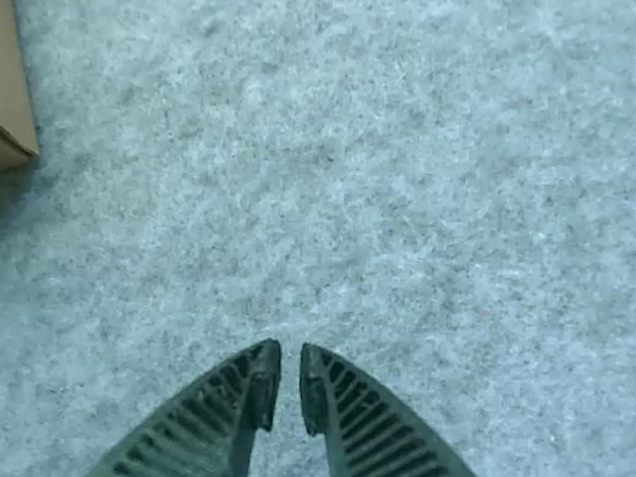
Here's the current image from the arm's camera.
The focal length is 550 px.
What's the depth to point (538,22)? Measure in m. Return JSON.
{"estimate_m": 0.163}

Distance, point (252,182) to point (43,454)? Measure in m. Return JSON.
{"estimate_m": 0.091}

please estimate depth for point (481,358)
Measure in m. Return JSON.
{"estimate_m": 0.139}

Taking 0.07 m as the threshold, is point (43,454) beyond it from the camera? Return JSON.
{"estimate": true}

What's the distance from my viewpoint to point (245,38)? Measure in m. Return JSON.
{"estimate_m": 0.172}

Looking at this photo, what's the depth of point (252,182)? Measure in m. Return JSON.
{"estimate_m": 0.159}

Can you tell how far point (87,182) is from the camera? Measure in m. Return JSON.
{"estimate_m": 0.164}

